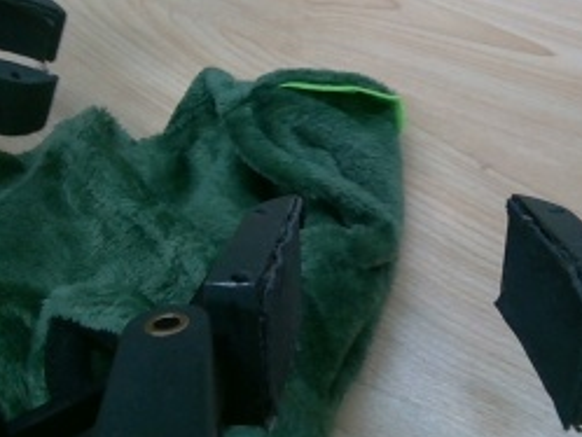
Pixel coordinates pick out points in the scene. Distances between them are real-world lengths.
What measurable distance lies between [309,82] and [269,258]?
0.101m

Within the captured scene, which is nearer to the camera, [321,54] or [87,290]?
[87,290]

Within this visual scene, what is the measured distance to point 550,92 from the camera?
18.0 cm

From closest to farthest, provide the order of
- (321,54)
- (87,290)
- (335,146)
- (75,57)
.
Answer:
1. (87,290)
2. (335,146)
3. (321,54)
4. (75,57)

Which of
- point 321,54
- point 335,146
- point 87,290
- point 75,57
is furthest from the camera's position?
point 75,57

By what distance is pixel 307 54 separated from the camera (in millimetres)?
220

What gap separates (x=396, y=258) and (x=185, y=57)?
0.467 feet

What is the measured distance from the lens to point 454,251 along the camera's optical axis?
15.8 centimetres

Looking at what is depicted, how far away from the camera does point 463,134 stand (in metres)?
0.180

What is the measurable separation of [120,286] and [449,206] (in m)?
0.103

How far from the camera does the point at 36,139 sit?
0.227 m

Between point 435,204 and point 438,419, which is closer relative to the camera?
point 438,419

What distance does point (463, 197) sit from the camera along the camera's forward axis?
166 mm

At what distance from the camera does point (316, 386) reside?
0.100 metres

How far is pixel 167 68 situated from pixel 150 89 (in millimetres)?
13

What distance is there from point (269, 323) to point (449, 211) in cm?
11.0

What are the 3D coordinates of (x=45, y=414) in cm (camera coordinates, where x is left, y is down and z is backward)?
(2.9, 2.4, -6.6)

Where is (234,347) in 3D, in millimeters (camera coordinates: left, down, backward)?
(7, 17, -72)

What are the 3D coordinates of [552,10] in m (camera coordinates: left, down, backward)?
(-0.112, -0.089, -0.201)

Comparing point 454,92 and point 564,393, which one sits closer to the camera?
point 564,393

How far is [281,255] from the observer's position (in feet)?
0.264

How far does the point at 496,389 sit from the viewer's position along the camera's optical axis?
134mm
